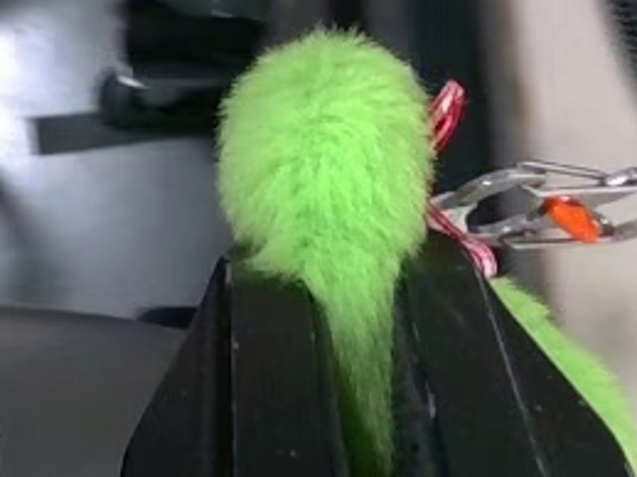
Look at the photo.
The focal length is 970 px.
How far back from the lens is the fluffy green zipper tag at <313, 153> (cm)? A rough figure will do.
9
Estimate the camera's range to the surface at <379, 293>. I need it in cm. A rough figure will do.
8
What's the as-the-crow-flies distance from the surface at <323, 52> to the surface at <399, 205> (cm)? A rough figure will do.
2
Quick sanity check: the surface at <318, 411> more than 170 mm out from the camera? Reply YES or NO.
NO
